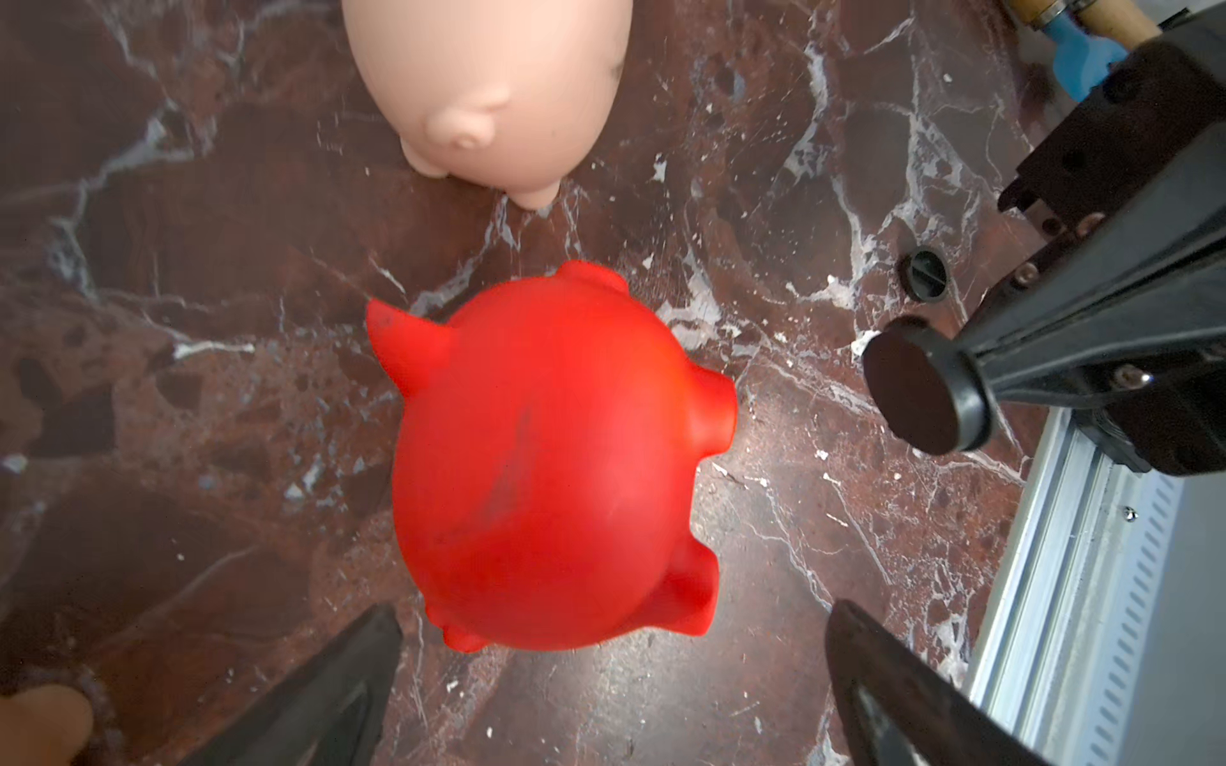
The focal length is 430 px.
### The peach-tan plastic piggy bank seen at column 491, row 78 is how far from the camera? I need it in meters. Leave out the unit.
0.13

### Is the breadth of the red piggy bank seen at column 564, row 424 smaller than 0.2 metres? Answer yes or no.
Yes.

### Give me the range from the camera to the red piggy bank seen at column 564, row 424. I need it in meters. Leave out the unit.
0.11

